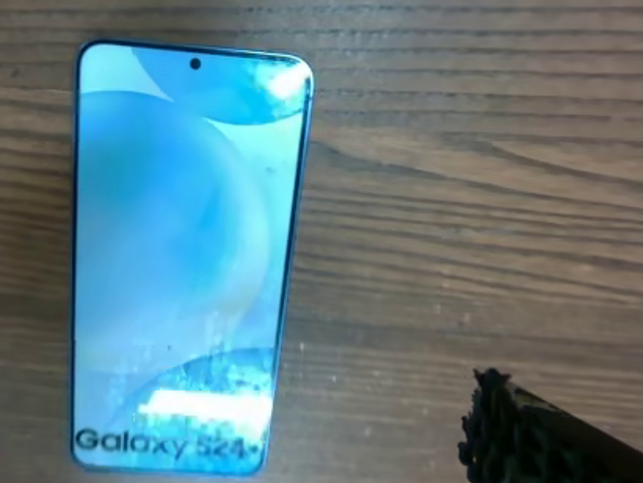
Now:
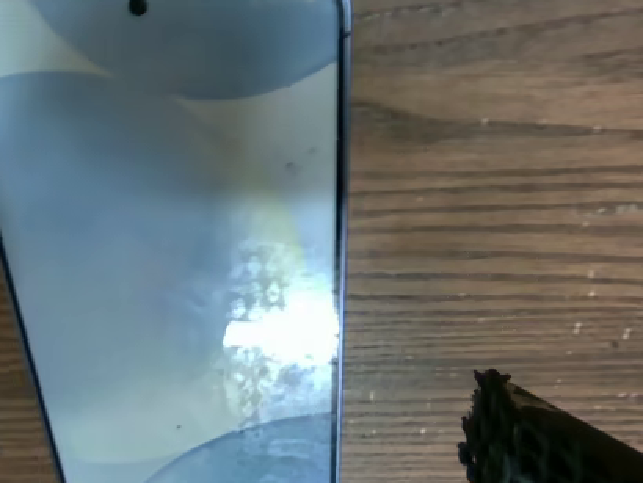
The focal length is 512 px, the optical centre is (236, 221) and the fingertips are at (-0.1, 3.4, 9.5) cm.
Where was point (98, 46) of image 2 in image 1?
[168, 82]
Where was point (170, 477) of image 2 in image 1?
[153, 389]
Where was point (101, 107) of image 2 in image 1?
[162, 118]
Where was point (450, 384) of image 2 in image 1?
[355, 343]
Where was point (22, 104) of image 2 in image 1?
[115, 110]
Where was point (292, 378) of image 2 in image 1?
[250, 320]
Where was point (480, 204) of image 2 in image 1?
[379, 215]
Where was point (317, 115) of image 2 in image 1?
[288, 143]
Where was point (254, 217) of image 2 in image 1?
[242, 202]
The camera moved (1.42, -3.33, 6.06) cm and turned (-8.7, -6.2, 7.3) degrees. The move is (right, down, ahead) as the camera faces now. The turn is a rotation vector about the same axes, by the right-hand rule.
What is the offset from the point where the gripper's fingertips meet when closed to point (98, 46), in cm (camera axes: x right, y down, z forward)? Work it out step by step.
Same point in image 1: (168, 82)
Lens distortion: small
Without the rotation = (168, 82) rotated by (8.7, 6.2, -7.3) degrees = (199, 3)
Shift in x = 199 − 98 = 101 px
Pixels from centre = 199 − 236 = -37 px
Depth = (focal length × move right − pixels from centre × move ahead) ÷ shift = (512 × 1.42 − (-37) × 6.06) ÷ 101 = (727.04 − (-224.22)) ÷ 101 = 951.26 ÷ 101 = 9.4 cm
Right of the camera = (x − centre x) × depth ÷ focal length = (98 − 236) × 9.4 ÷ 512 = -2.5 cm
Down from the camera = (y − centre y) × depth ÷ focal length = (46 − 221) × 9.4 ÷ 512 = -3.2 cm
Offset = (right, down, depth) − fingertips = (-2.5, -3.2, 9.4) − (-0.1, 3.4, 9.5) = (-2.4, -6.6, -0.1) cm
Between the fingers? no
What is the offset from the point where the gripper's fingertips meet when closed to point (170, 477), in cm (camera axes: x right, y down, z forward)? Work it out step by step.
Same point in image 1: (153, 389)
Lens distortion: small
Without the rotation = (153, 389) rotated by (8.7, 6.2, -7.3) degrees = (227, 311)
Shift in y = 311 − 477 = -166 px
Pixels from centre = 311 − 221 = 90 px
Depth = (focal length × move down − pixels from centre × move ahead) ÷ shift = (512 × (-3.33) − 90 × 6.06) ÷ (-166) = (-1704.96 − 545.4) ÷ (-166) = -2250.36 ÷ (-166) = 13.6 cm
Right of the camera = (x − centre x) × depth ÷ focal length = (170 − 236) × 13.6 ÷ 512 = -1.8 cm
Down from the camera = (y − centre y) × depth ÷ focal length = (477 − 221) × 13.6 ÷ 512 = 6.8 cm
Offset = (right, down, depth) − fingertips = (-1.8, 6.8, 13.6) − (-0.1, 3.4, 9.5) = (-1.7, 3.4, 4.1) cm
Between the fingers? no
